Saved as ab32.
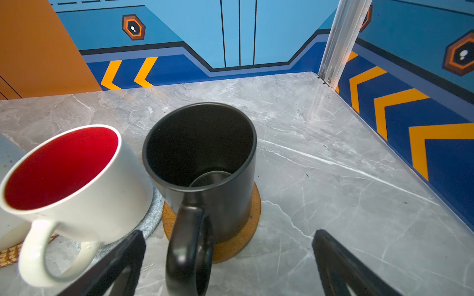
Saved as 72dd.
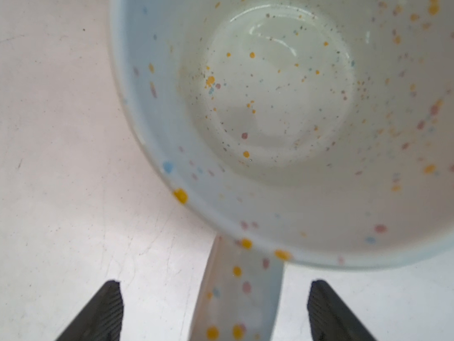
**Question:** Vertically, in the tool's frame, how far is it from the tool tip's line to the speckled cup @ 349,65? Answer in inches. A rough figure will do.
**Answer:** 2 inches up

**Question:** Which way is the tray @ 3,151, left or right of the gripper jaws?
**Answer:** left

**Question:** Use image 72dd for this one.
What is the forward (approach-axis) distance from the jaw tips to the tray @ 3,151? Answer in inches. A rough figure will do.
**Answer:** around 3 inches

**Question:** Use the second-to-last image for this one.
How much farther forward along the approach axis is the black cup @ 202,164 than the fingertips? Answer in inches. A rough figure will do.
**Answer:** around 4 inches

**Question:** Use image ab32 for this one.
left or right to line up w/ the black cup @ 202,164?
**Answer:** left

